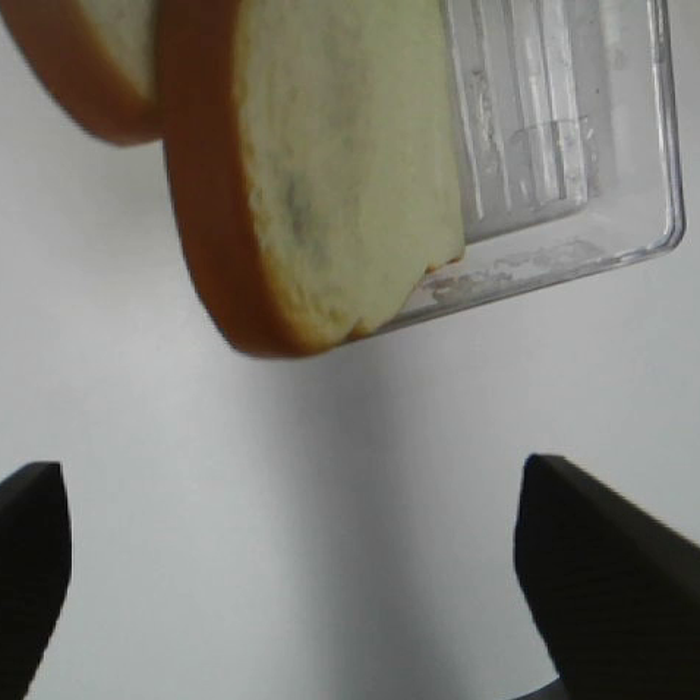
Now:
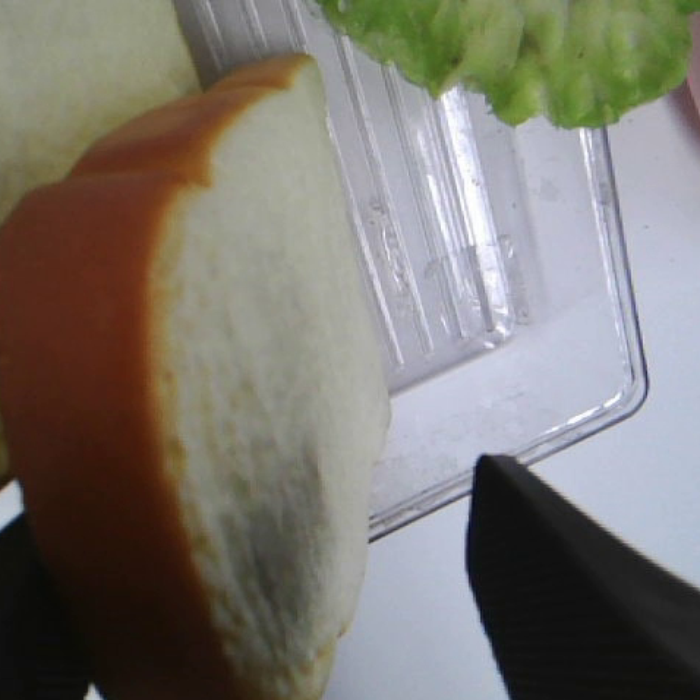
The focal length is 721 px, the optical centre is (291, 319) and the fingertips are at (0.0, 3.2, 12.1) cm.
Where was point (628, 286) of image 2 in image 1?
[675, 141]
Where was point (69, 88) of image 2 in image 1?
out of view
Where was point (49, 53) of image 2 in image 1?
out of view
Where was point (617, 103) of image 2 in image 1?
out of view
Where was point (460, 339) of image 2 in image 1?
[535, 203]
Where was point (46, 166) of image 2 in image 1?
out of view
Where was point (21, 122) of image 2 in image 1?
out of view
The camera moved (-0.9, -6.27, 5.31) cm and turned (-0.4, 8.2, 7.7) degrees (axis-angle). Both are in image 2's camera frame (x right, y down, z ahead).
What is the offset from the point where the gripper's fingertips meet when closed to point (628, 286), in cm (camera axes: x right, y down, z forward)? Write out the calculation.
Match in image 1: (675, 141)
Lens distortion: small
With the camera's turn undone = (675, 141) rotated by (0.4, -8.2, -7.7) degrees = (527, 106)
Parallax in y = 106 - 286 = -180 px
Pixels from centre = 106 - 319 = -213 px
Depth = (focal length * move down - pixels from centre * move ahead) / parallax = (721 * (-6.27) - (-213) * 5.31) / (-180) = (-4520.67 - (-1131.03)) / (-180) = -3389.64 / (-180) = 18.8 cm
Right of the camera = (x - centre x) * depth / focal length = (628 - 291) * 18.8 / 721 = 8.8 cm
Down from the camera = (y - centre y) * depth / focal length = (286 - 319) * 18.8 / 721 = -0.9 cm
Offset = (right, down, depth) - fingertips = (8.8, -0.9, 18.8) - (0.0, 3.2, 12.1) = (8.8, -4.1, 6.7) cm
Would closing now pinch that exact spot? no
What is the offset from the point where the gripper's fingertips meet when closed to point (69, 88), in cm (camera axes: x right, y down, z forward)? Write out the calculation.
Match in image 1: out of view, so can't triangulate
Depth ~ 12.6 cm
Right of the camera = (x - centre x) * depth / focal length = (69 - 291) * 12.6 / 721 = -3.9 cm
Down from the camera = (y - centre y) * depth / focal length = (88 - 319) * 12.6 / 721 = -4.0 cm
Offset = (right, down, depth) - fingertips = (-3.9, -4.0, 12.6) - (0.0, 3.2, 12.1) = (-3.9, -7.2, 0.5) cm
Would closing now pinch that exact spot? no
